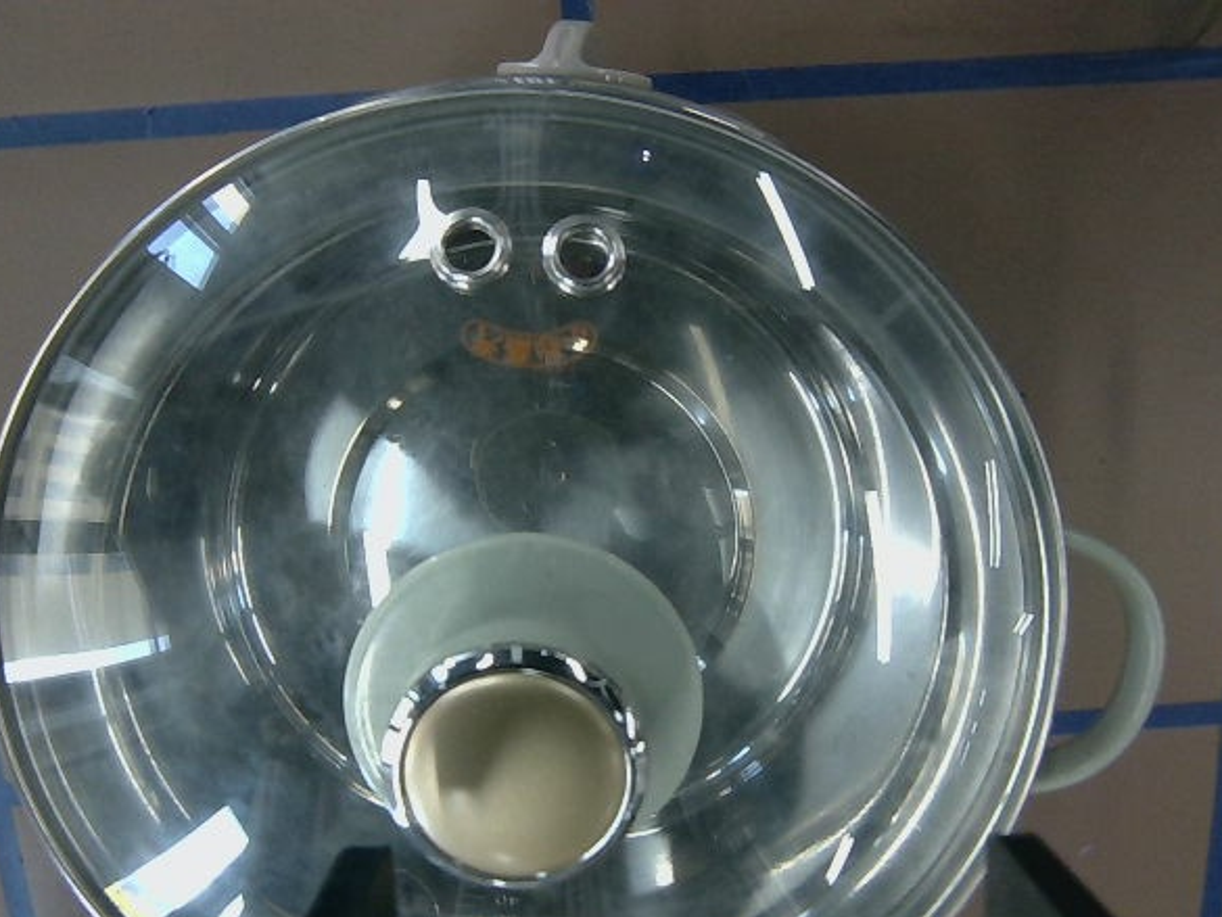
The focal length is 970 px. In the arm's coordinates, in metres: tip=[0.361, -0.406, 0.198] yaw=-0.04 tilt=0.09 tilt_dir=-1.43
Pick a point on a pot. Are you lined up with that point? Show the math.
Pot: at (514, 491)
Going straight down, the gripper lands at: (673, 794)
Gap right in the image ≈ -0.038 m
Gap up in the image ≈ 0.036 m
Image right, in the arm's axes = (cos(yaw), sin(yaw)) = (cos(-0.04), sin(-0.04)) = (0.999, -0.040)
Image up, in the arm's axes = (-sin(yaw), cos(yaw)) = (0.040, 0.999)
Move = gap right × image right + gap up × image up = -0.038 × (0.999, -0.040) + 0.036 × (0.040, 0.999) = (-0.037, 0.037) m
Goal = tip + move = (0.361, -0.406) + (-0.037, 0.037) = (0.324, -0.369) m
Length of the move = √((-0.037)² + 0.037²) = 0.052 m
Lined up (within 0.02 m)? 0.052 ≥ 0.02, so no
